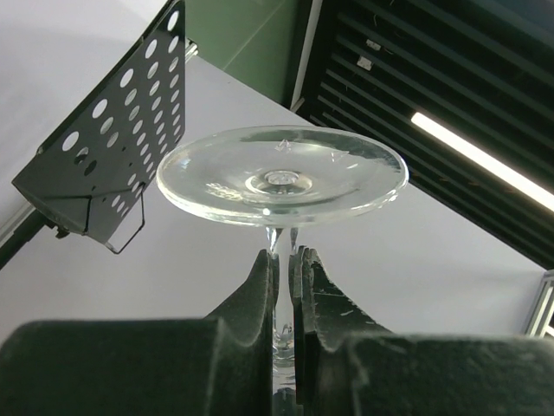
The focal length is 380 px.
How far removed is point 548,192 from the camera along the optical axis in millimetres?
2038

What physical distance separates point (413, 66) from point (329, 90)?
0.66 metres

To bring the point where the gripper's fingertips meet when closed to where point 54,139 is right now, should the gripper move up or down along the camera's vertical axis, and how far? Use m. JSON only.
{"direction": "up", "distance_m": 0.081}

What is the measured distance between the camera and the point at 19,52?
0.60m

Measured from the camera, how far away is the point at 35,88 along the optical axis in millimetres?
659

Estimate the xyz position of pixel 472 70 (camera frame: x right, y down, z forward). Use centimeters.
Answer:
(94.2, -66.2, 175.7)

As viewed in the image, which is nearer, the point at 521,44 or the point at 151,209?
the point at 151,209

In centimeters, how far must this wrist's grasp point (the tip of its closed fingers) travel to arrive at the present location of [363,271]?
67.5

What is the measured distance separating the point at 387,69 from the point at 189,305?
71.78 inches

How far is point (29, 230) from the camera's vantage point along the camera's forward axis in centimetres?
49.7

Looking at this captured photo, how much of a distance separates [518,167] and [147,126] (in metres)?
2.17

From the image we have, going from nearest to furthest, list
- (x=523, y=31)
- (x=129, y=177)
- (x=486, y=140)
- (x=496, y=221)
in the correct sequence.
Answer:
(x=129, y=177), (x=523, y=31), (x=486, y=140), (x=496, y=221)

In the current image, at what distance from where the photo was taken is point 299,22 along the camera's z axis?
191.8cm

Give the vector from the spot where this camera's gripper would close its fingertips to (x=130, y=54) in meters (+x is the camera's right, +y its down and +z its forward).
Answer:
(-0.153, -0.174, 0.230)

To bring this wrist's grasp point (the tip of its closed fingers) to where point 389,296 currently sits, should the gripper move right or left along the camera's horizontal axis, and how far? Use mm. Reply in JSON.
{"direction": "right", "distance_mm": 232}

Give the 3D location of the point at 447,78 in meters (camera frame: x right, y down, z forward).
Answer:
(0.875, -0.666, 1.882)

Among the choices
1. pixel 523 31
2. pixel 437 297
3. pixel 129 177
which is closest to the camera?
pixel 129 177

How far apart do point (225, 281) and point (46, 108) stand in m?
0.47

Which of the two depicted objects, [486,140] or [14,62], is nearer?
[14,62]

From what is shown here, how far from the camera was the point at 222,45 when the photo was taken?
4.642 feet

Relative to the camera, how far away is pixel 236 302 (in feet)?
0.30

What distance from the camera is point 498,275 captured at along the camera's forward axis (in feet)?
2.64

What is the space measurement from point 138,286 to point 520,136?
1997 millimetres

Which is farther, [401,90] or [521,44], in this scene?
[401,90]

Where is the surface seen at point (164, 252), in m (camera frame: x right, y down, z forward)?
(-0.236, 0.094, 0.799)

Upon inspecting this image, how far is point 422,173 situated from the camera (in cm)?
262.4

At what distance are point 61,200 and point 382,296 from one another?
0.62 m
